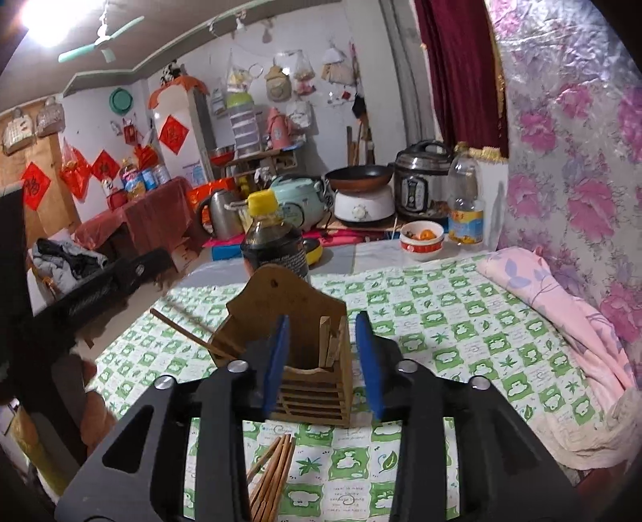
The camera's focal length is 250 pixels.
The surface at (x=485, y=178) — depth? No need to be exact. Answer in a sentence. Along the camera's viewing axis, the surface at (x=485, y=178) is 640 mm out.
Estimate the distance between the camera and the surface at (x=163, y=350). No need to be exact. Answer in a sentence. The distance from the camera to the surface at (x=163, y=350) comes out to 414 mm.
the depth at the surface at (x=449, y=345)? No need to be exact. Answer in a sentence. The distance between the lens and the surface at (x=449, y=345) is 331 mm.
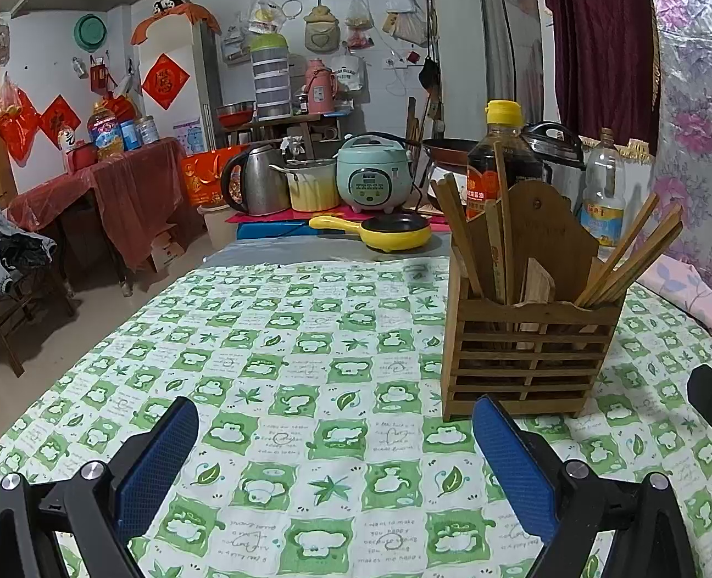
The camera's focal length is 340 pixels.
The surface at (x=195, y=168) — depth? No need to be exact. Answer in a sentence. Along the camera's viewing axis, the surface at (x=195, y=168) is 1795 mm out.
Estimate the distance between the camera and the surface at (x=312, y=254). No need to be exact. Answer in a sentence. The distance from the camera to the surface at (x=312, y=254) comes out to 686 mm.
the depth at the surface at (x=56, y=265)? No need to be exact. Answer in a sentence. The distance between the lens and the surface at (x=56, y=265) is 1470 mm.
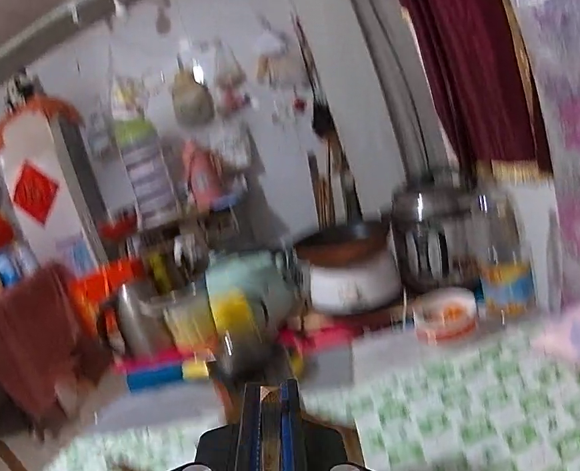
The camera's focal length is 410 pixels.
The surface at (x=44, y=344) — depth? No need to be exact. Answer in a sentence. Along the camera's viewing axis, the surface at (x=44, y=344) is 1712 mm out.
Estimate the distance between the camera and the surface at (x=361, y=147). No need to be exact. Answer in a sentence. The distance from the camera to the surface at (x=361, y=147) comes out to 2225 mm.
the depth at the surface at (x=476, y=327)? No need to be exact. Answer in a sentence. The distance between the lens and the surface at (x=476, y=327) is 643 mm.
